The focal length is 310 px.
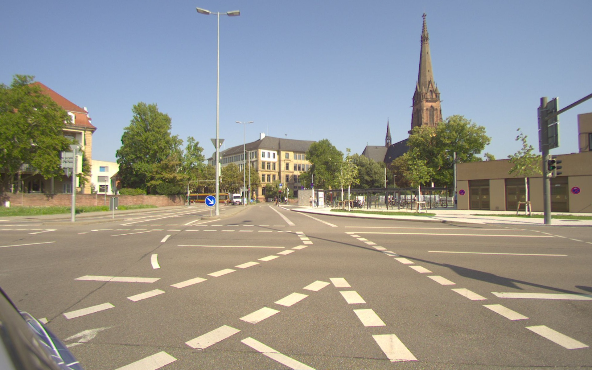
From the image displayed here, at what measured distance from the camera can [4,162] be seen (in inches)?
1717

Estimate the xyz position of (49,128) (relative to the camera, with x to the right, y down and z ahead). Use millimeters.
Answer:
(-36312, -8049, 46143)

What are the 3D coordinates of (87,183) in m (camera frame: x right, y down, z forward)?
(-33.79, -0.01, 50.86)

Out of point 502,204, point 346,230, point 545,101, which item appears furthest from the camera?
point 502,204

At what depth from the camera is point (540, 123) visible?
1626 cm

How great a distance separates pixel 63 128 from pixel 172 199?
24.1 m

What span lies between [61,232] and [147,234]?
376cm

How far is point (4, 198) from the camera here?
143 feet

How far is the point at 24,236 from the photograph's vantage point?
1066cm

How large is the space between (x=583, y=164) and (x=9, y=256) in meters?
33.5

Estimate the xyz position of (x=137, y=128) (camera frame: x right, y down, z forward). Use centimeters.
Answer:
(-3275, -1140, 6527)

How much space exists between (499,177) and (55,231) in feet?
106

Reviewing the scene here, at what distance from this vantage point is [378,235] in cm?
1043

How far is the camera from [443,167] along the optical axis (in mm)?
75273

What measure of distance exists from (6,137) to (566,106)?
54688 mm

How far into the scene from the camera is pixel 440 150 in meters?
73.3

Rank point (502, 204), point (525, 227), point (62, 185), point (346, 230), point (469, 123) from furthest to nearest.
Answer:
point (469, 123) > point (62, 185) > point (502, 204) > point (525, 227) > point (346, 230)

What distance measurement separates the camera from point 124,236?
1062 centimetres

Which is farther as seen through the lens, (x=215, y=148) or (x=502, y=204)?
(x=502, y=204)

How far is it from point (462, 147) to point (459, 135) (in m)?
4.71

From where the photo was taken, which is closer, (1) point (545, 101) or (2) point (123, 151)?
(1) point (545, 101)

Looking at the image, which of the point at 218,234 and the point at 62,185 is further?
the point at 62,185

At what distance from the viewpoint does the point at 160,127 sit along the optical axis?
7237 centimetres
